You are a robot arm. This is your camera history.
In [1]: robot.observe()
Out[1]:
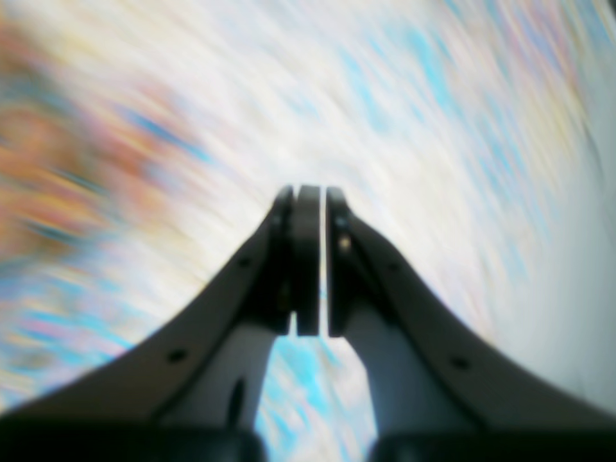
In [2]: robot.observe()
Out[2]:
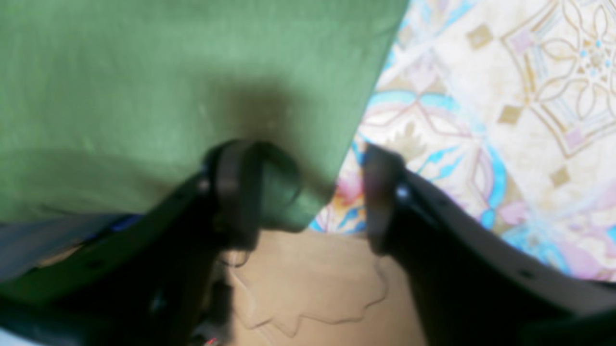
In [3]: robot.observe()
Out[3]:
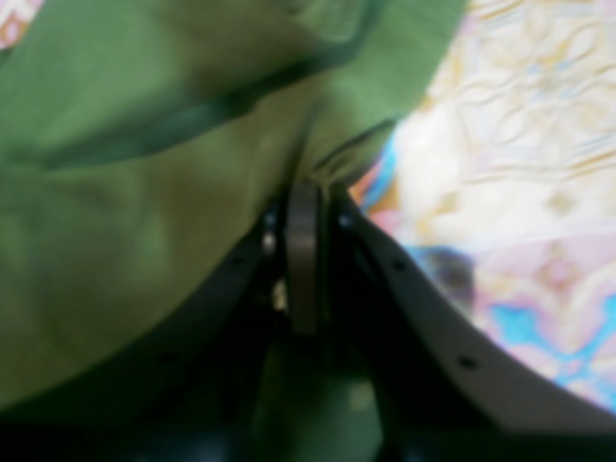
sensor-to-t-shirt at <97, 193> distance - 11 cm
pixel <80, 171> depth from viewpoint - 11 cm
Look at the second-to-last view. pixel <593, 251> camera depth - 12 cm
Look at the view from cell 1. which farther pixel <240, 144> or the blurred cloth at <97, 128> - pixel <240, 144>
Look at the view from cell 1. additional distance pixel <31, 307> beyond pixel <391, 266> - 12 cm
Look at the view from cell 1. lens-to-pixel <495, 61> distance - 32 cm
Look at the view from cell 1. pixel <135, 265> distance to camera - 22 cm
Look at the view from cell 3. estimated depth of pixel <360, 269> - 9 cm
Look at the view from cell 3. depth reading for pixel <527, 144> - 11 cm
